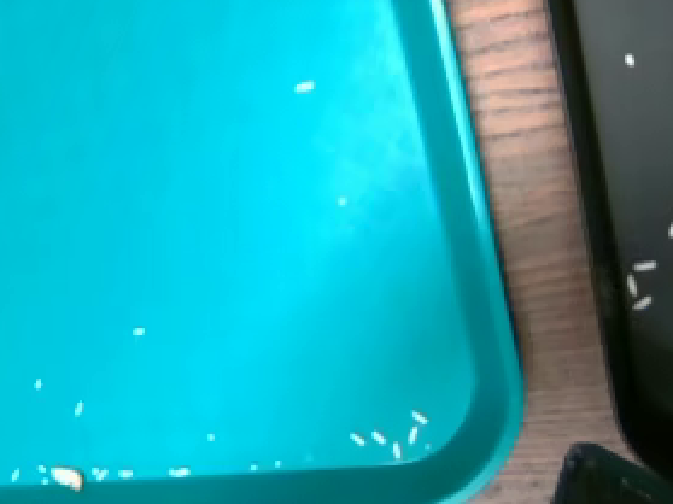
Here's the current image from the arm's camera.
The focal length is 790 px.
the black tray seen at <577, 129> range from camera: 0.263 m
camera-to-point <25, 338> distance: 0.324 m
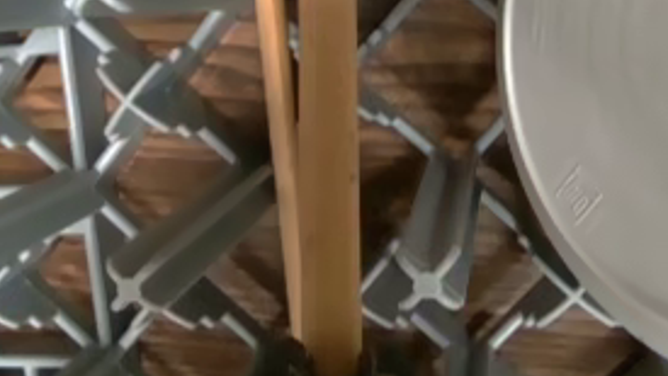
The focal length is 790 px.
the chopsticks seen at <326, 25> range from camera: 0.088 m
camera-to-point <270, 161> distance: 0.207 m
